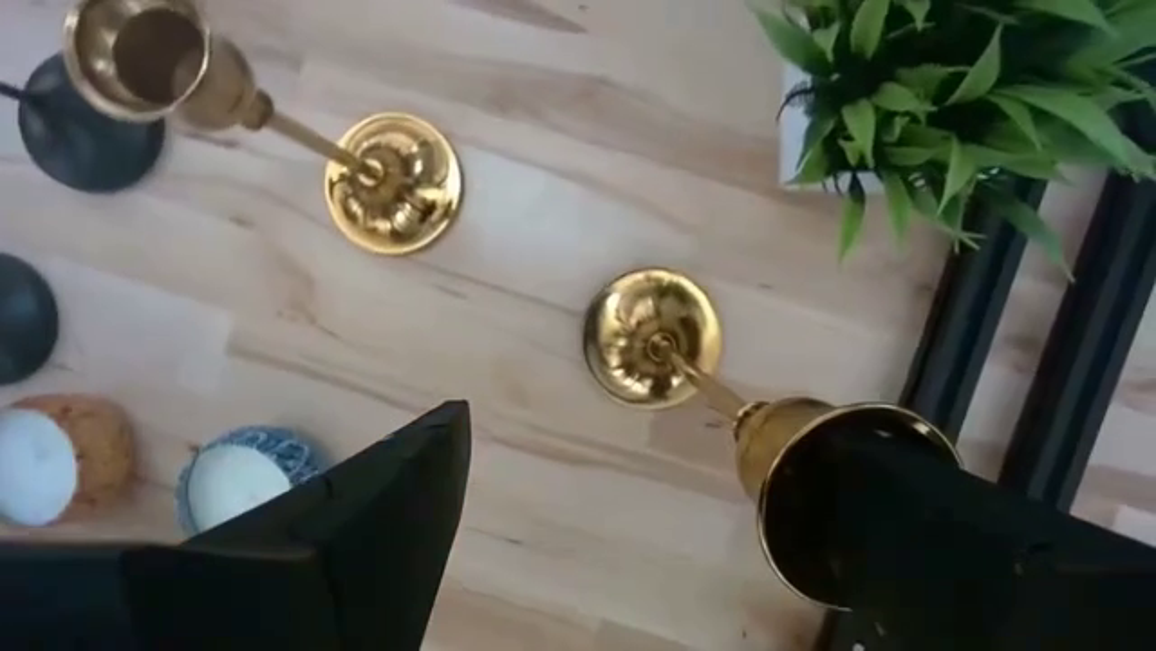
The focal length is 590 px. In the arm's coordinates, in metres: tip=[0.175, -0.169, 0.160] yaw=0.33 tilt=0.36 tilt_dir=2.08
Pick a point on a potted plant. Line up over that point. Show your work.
Potted plant: pixel (940, 91)
Going straight down, the gripper lands at: (626, 365)
Error right in the picture ≈ 0.081 m
Error up in the picture ≈ 0.080 m
Picture right, in the arm's axes = (cos(yaw), sin(yaw)) = (cos(0.33), sin(0.33)) = (0.946, 0.324)
Picture up, in the arm's axes = (-sin(yaw), cos(yaw)) = (-0.324, 0.946)
Move = error right × picture right + error up × picture up = 0.081 × (0.946, 0.324) + 0.080 × (-0.324, 0.946) = (0.051, 0.102) m
Goal = tip + move = (0.175, -0.169) + (0.051, 0.102) = (0.226, -0.067) m
Distance to move = √(0.051² + 0.102²) = 0.114 m
Lined up before the move (within 0.02 m)? 0.114 ≥ 0.02, so no
